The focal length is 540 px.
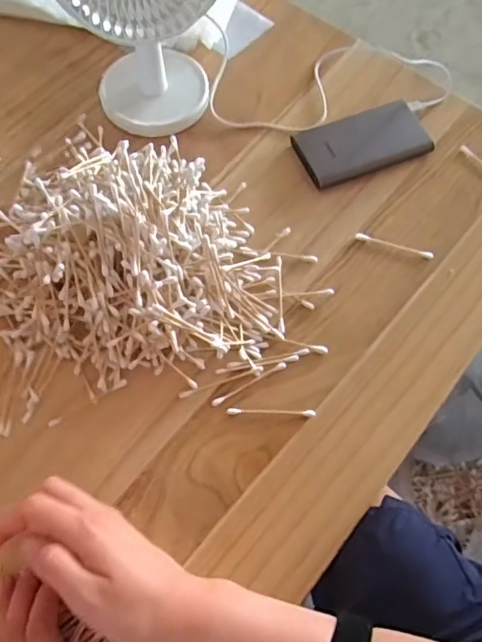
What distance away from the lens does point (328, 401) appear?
448mm

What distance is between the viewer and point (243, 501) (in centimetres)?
41.8

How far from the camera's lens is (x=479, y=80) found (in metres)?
1.329

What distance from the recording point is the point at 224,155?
0.555 metres

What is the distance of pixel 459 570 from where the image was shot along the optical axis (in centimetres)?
36.3

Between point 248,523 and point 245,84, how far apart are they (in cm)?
44.7

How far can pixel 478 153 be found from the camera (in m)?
0.566

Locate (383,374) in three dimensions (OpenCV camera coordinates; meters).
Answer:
(0.122, 0.045, 0.463)

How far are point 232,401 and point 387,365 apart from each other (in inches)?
5.39

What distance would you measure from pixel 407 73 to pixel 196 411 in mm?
449

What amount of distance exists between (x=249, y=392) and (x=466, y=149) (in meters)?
0.346

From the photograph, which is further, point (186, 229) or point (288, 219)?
point (288, 219)

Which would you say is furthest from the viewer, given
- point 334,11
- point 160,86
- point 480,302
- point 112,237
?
point 334,11

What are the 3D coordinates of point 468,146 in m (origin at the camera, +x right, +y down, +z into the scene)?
(0.237, -0.182, 0.562)

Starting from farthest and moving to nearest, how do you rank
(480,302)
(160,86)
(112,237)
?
(160,86), (480,302), (112,237)

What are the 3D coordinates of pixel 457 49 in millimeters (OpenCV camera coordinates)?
(568, -713, 1415)

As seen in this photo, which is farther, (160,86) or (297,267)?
(160,86)

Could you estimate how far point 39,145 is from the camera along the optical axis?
548 millimetres

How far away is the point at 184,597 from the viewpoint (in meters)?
0.323

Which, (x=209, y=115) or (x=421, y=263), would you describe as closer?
(x=421, y=263)

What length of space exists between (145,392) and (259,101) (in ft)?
1.119

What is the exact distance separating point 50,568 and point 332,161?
423 mm

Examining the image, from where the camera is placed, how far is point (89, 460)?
1.416ft
